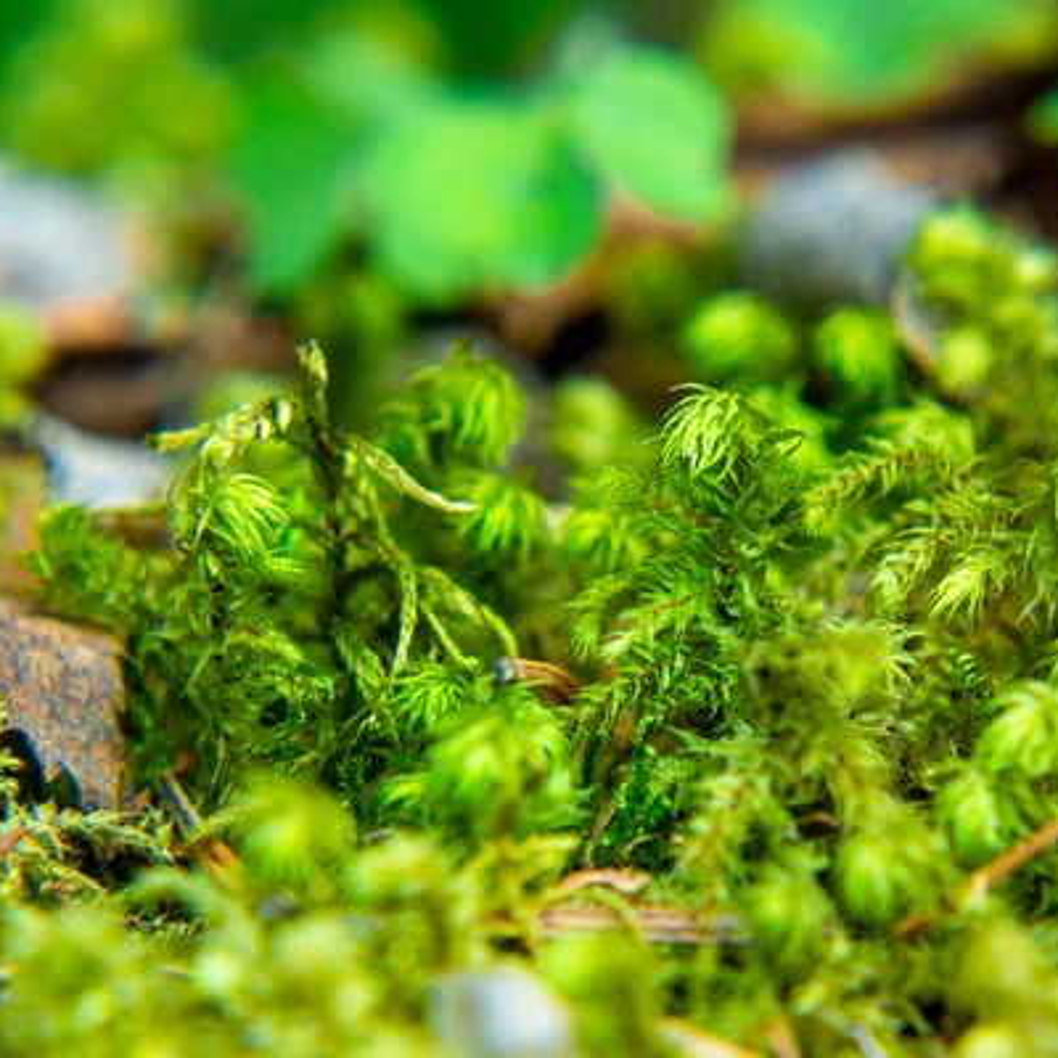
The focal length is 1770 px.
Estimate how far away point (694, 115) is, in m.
0.198
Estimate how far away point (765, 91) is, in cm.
25.0
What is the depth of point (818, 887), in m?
0.115
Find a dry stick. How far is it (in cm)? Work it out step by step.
Pixel: (646, 924)
Edges: (535, 916), (747, 932)
Apparent size = √((747 - 535)² + (932 - 916)²) = 213 px
Physical size ≈ 1.4 cm
Distance = focal length · physical size / apparent size = 1770 · 1.4 / 213 = 11.6 cm
